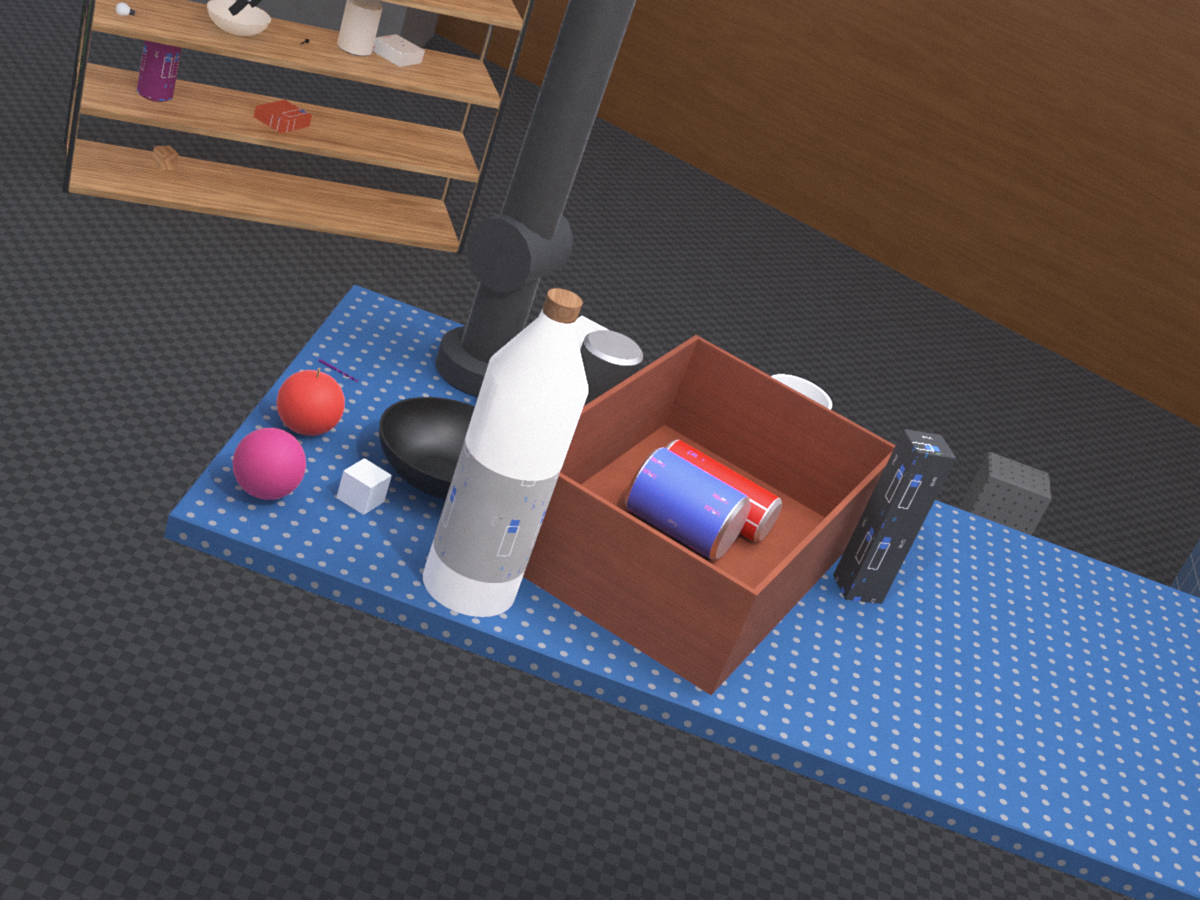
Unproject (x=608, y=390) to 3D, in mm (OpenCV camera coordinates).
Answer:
(9, -63, 1689)

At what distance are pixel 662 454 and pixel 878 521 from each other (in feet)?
0.745

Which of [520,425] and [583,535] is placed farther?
[583,535]

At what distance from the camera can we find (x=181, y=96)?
3.366 metres

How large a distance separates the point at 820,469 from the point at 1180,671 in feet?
1.462

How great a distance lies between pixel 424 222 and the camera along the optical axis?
142.98 inches

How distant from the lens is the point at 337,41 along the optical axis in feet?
11.172

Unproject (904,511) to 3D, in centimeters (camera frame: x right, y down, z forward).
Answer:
(30.3, 6.1, 159.7)

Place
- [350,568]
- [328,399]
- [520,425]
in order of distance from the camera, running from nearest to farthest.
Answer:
[520,425], [350,568], [328,399]

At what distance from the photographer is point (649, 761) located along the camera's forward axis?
2.390 m

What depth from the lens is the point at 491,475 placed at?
1.370 metres

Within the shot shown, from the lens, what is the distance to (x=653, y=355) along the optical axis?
3.466 meters

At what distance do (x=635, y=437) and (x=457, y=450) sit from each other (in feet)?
0.707

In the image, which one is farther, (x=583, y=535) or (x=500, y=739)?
(x=500, y=739)

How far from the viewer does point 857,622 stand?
5.335ft

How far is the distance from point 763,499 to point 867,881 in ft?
2.953

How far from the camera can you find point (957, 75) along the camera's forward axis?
4035mm

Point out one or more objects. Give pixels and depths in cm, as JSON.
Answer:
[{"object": "block", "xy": [363, 486], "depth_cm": 151.0}, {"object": "box", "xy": [893, 516], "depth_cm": 159.8}]
